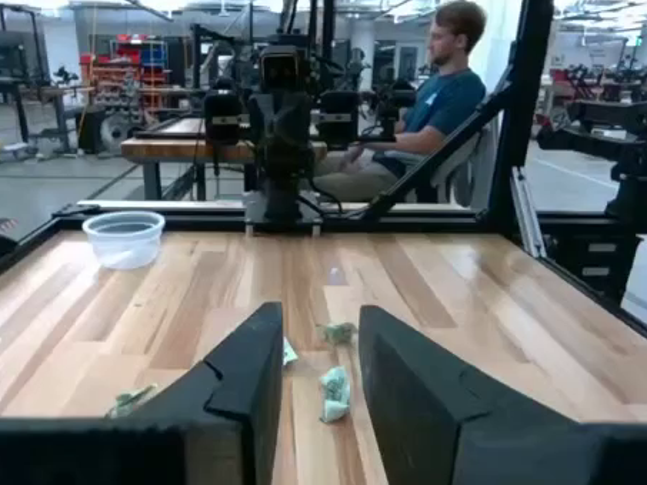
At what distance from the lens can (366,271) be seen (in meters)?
0.62

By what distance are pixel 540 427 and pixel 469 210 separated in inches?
31.33

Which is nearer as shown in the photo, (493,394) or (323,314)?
(493,394)

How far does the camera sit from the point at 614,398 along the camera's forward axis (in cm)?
39.3

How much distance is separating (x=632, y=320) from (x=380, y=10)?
160.67 inches

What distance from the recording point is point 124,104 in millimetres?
4089

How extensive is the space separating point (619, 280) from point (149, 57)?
4216 millimetres

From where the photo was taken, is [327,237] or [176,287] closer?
[176,287]

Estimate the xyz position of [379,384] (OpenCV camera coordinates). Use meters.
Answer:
(0.010, 0.027, 0.089)

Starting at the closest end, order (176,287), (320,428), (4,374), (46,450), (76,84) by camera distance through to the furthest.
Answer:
(46,450)
(320,428)
(4,374)
(176,287)
(76,84)

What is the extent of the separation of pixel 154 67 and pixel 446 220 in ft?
13.14

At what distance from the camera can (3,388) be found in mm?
354

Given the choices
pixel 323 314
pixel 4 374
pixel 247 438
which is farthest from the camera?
pixel 323 314

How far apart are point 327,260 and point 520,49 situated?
40.8cm

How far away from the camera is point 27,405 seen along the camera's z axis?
0.34 metres

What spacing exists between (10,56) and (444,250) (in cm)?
482.1

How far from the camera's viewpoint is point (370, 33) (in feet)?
13.65

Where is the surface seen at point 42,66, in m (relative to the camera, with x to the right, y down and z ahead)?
(-2.608, -1.638, 4.071)

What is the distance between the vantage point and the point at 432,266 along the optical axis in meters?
0.65

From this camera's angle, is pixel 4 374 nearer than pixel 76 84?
Yes

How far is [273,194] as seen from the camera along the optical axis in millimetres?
750

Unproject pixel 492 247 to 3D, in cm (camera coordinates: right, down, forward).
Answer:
(25.3, 0.8, 72.4)

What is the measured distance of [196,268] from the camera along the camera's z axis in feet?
1.97
